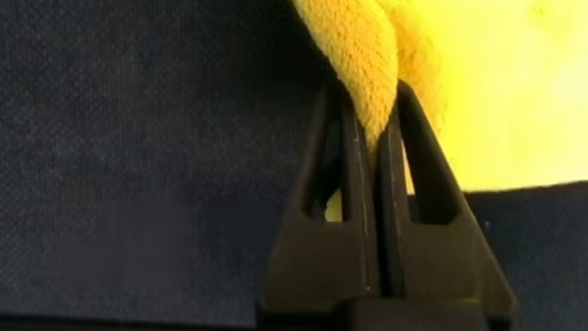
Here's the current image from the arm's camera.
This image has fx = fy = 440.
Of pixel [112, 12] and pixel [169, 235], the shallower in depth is pixel [112, 12].
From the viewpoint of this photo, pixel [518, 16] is 14.8 cm away.
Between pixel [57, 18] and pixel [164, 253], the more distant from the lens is pixel [164, 253].
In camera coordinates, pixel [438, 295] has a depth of 7.8 cm.
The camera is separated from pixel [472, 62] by 15.0 cm.
